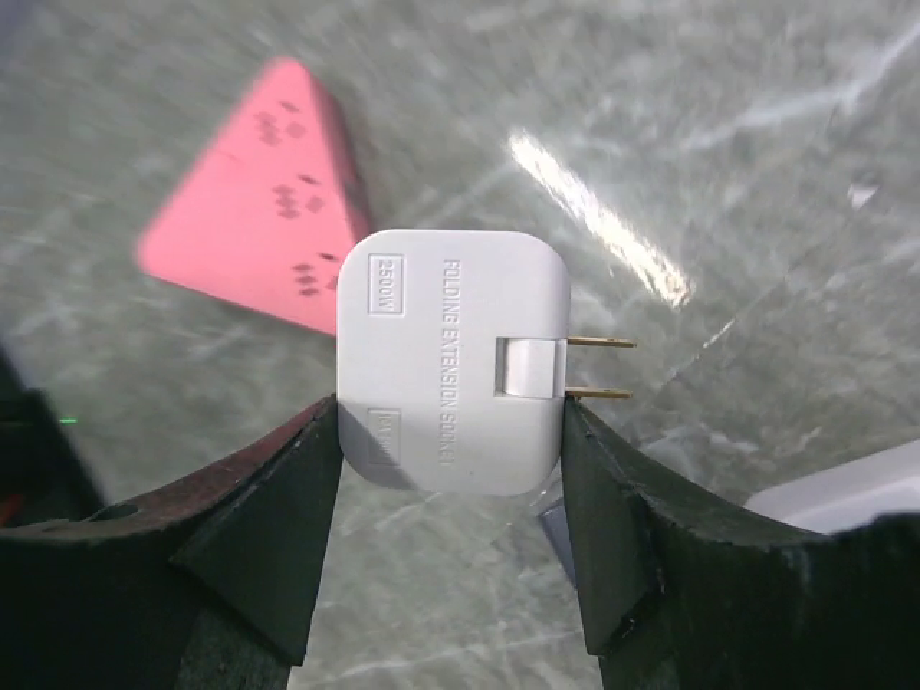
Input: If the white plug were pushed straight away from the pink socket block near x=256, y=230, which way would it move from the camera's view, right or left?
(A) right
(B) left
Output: A
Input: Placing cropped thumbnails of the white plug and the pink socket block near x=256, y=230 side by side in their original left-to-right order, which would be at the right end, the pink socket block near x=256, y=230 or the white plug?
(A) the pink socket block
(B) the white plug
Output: B
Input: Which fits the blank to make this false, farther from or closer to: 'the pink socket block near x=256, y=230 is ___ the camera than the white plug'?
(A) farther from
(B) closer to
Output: B
